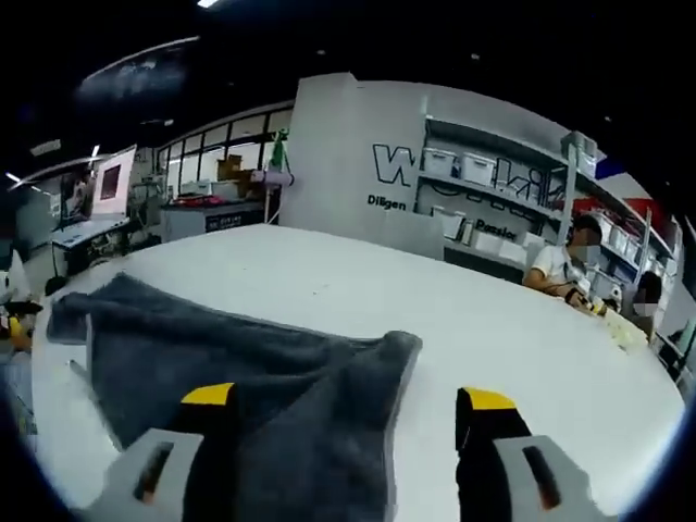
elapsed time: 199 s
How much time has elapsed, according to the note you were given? 199 seconds
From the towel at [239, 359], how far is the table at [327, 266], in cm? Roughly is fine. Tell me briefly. Going straight from the towel at [239, 359] to the table at [327, 266] covers 44 cm.
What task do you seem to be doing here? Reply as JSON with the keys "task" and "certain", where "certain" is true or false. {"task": "handling or folding a cloth", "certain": false}
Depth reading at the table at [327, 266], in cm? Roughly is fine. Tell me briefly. The estimated depth of the table at [327, 266] from the camera is 66 cm.
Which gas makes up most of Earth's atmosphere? Nitrogen
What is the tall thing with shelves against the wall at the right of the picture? It is a storage rack with bins on its shelves.
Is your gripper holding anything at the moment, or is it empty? My gripper doesn't appear to be holding anything, as its two jaws are open and apart.
